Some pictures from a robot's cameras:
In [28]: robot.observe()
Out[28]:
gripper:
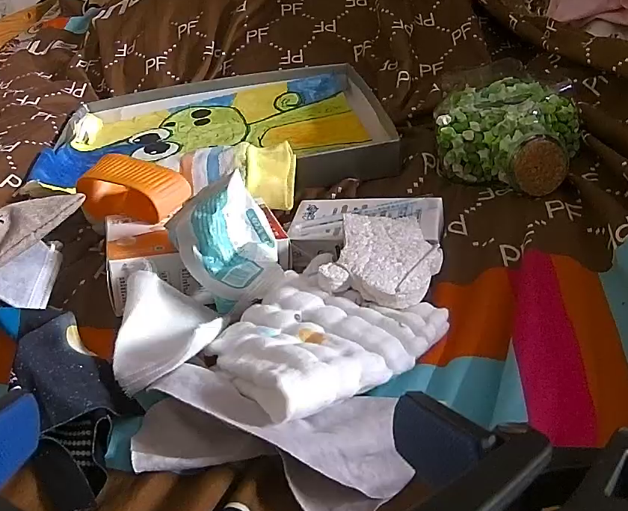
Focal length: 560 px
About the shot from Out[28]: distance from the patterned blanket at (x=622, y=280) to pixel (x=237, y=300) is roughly 244 mm
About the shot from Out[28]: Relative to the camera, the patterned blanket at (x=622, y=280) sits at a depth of 315 mm.
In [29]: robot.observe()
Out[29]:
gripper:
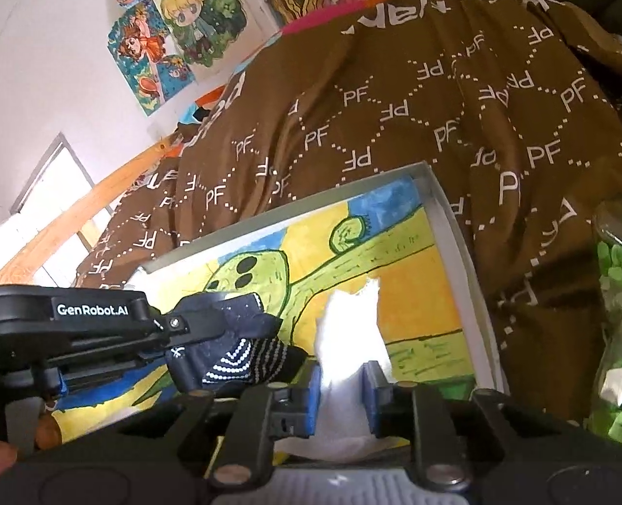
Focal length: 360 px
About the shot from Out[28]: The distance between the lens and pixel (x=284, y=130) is 607 mm.
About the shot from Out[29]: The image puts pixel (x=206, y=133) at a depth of 562 mm.
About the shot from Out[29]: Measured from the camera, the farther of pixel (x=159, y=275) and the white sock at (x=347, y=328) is pixel (x=159, y=275).
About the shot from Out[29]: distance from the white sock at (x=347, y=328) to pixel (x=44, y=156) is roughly 1852 mm
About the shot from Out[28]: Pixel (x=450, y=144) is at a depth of 467 mm.
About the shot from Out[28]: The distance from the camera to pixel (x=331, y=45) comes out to 729 mm.
